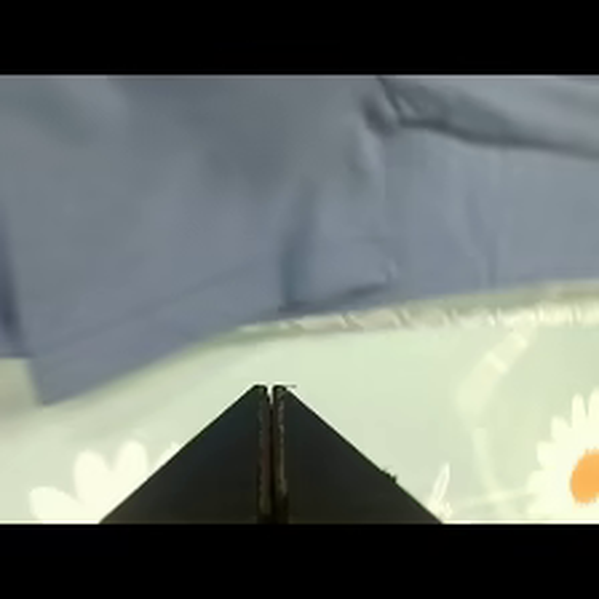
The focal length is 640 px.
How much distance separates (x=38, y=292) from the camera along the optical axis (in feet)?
0.86

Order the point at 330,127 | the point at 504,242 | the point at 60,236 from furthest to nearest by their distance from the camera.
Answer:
the point at 504,242 > the point at 330,127 > the point at 60,236

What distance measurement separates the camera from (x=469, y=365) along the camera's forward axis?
381mm

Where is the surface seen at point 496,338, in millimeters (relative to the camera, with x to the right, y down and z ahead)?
(131, 17, 389)

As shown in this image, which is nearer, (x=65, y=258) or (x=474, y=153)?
(x=65, y=258)

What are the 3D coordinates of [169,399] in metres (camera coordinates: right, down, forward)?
(-0.050, 0.041, 0.294)

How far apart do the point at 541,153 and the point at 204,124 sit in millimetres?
217

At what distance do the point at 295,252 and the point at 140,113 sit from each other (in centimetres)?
9.7

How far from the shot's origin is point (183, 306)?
291 millimetres

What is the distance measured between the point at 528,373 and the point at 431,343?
0.08m

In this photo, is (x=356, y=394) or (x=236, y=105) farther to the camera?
(x=356, y=394)

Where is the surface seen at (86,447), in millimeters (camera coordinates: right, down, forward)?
(-83, 60, 278)

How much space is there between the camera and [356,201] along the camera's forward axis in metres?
0.33

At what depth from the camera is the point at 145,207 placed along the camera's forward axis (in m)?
0.28

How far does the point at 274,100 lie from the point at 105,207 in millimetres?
94

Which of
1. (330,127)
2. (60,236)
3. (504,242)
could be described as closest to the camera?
(60,236)

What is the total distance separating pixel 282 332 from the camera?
31.8 cm

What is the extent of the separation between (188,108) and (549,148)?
0.23 meters

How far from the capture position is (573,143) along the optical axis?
15.70 inches

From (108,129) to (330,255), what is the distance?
12.3cm

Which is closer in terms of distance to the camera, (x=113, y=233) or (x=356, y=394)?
(x=113, y=233)

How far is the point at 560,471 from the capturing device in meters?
0.43

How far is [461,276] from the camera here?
1.213 feet
